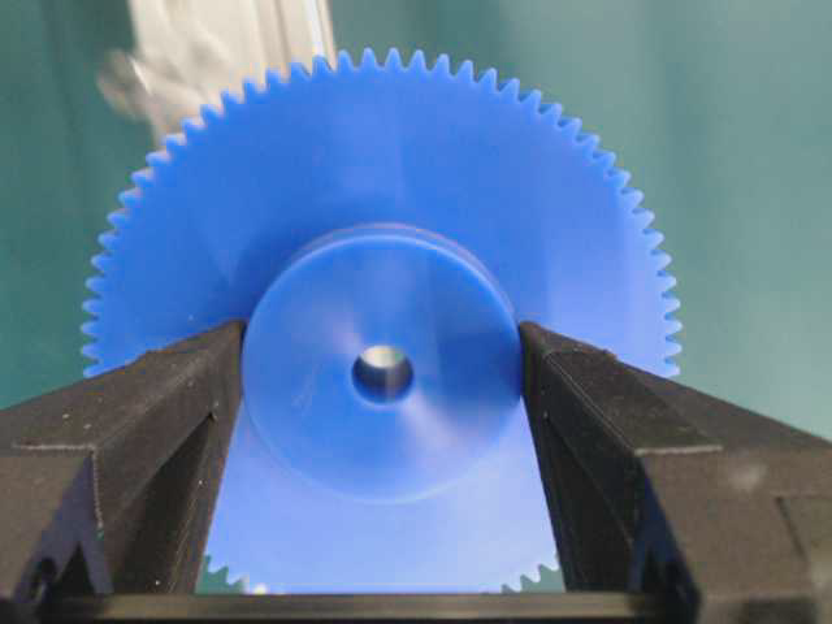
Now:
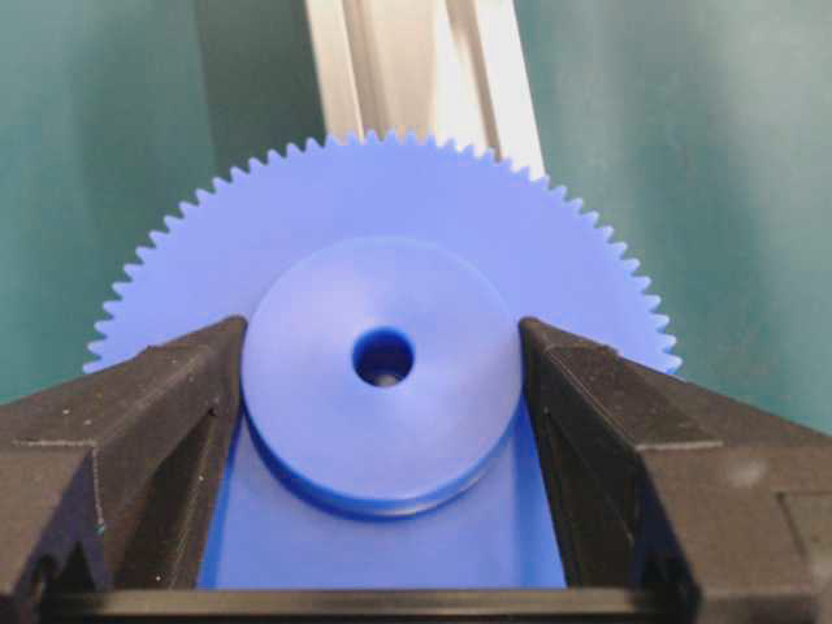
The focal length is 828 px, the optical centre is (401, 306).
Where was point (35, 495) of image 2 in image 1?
on the gripper
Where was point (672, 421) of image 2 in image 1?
on the gripper
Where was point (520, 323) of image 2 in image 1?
moved
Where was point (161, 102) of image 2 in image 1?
out of view
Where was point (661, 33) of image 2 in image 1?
out of view
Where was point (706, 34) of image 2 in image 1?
out of view
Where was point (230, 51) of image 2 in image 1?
out of view
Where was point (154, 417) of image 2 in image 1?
on the gripper
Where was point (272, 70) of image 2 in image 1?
out of view
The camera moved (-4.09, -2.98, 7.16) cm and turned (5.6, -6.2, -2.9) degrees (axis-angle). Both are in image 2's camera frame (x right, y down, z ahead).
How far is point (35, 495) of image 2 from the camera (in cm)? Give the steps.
In image 1: it moves with the camera, so can't triangulate
Depth ~ 8.7 cm
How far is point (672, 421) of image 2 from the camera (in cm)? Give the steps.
In image 1: it moves with the camera, so can't triangulate
Depth ~ 10.2 cm
